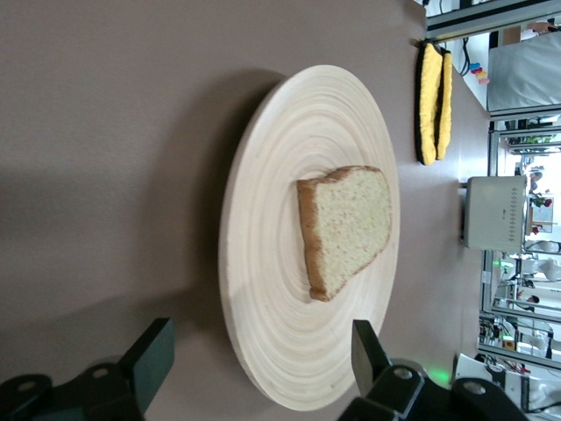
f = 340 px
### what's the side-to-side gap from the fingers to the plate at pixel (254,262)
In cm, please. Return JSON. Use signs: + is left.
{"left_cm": 1.1}

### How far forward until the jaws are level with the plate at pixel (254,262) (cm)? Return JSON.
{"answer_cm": 8.9}

